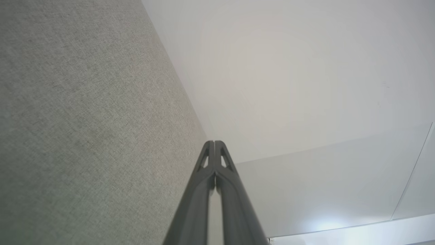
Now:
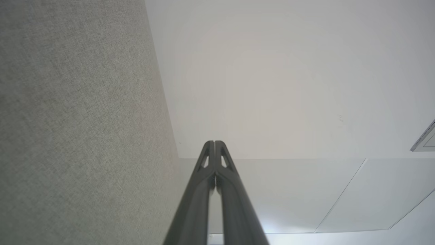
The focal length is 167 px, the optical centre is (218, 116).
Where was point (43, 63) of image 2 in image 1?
[99, 110]
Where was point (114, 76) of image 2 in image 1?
[149, 106]
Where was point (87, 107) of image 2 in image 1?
[135, 136]
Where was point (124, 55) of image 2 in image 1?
[153, 87]
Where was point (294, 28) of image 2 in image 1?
[303, 11]
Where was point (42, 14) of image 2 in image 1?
[90, 75]
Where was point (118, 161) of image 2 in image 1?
[168, 175]
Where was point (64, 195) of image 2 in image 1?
[132, 208]
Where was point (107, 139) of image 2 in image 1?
[156, 158]
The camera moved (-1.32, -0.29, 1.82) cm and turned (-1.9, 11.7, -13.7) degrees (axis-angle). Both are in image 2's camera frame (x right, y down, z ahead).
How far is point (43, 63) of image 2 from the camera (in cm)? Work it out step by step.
Match in image 1: (99, 110)
Lens distortion: too large to triangulate
Depth ~ 11.8 cm
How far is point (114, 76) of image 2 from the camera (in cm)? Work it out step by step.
Match in image 1: (149, 106)
Lens distortion: small
Without the rotation = (149, 106) rotated by (1.9, -11.7, 13.7) degrees = (110, 77)
Disparity in x = 110 - 114 = -4 px, too small to triangulate
Depth ~ 20.0 cm
